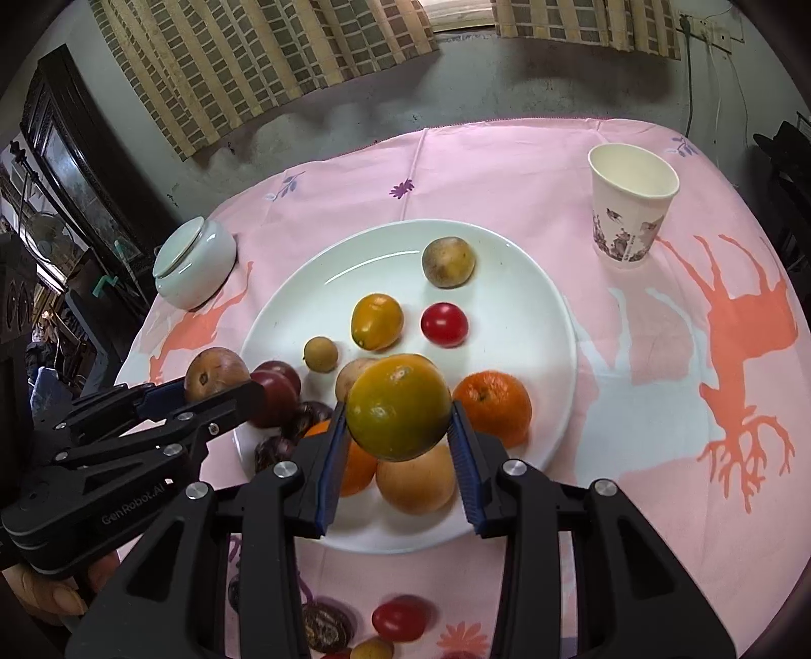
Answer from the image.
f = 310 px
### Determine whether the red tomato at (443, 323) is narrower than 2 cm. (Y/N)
N.

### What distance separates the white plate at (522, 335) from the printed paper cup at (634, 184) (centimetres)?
Approx. 16.1 cm.

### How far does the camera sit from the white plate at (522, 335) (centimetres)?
Approx. 20.3 cm.

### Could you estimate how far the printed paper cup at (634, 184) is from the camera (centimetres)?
Approx. 17.7 cm.

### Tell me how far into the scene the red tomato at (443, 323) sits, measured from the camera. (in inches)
Approx. 8.1 in.

